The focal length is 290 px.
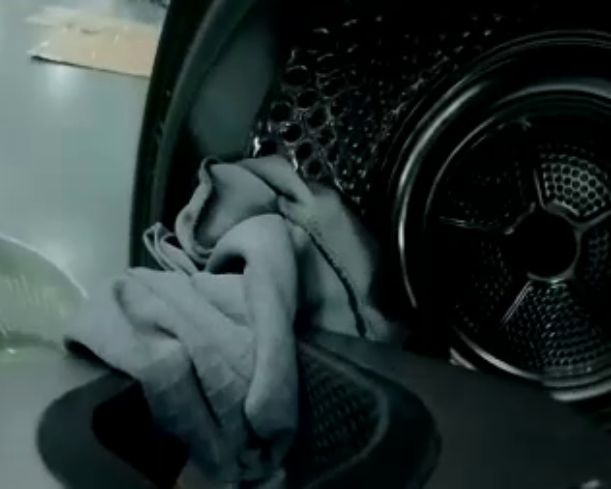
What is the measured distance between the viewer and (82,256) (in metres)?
0.537

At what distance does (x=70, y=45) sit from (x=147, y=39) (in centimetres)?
61.7

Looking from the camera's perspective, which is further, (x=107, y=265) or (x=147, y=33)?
(x=147, y=33)

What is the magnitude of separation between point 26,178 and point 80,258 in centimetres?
31.2

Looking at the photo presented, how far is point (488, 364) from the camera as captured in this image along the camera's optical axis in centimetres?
46.0

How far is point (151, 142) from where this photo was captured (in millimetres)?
195

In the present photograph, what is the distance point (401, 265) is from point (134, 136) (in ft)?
3.036

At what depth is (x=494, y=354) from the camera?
18.06 inches

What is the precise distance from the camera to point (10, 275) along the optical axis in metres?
0.256

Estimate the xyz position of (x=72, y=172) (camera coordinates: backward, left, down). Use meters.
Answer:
(-0.636, 0.650, -0.178)

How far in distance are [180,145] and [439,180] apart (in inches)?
17.60

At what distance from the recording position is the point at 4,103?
2.010 ft

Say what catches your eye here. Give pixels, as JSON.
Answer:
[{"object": "grey garment", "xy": [229, 333]}]

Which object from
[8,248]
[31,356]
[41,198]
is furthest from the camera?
[41,198]

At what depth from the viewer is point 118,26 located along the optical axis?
148.4 cm

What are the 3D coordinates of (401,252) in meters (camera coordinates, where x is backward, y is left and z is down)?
(-0.543, -0.175, 0.017)

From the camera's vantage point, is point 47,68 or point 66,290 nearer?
point 66,290

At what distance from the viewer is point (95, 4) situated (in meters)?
1.664
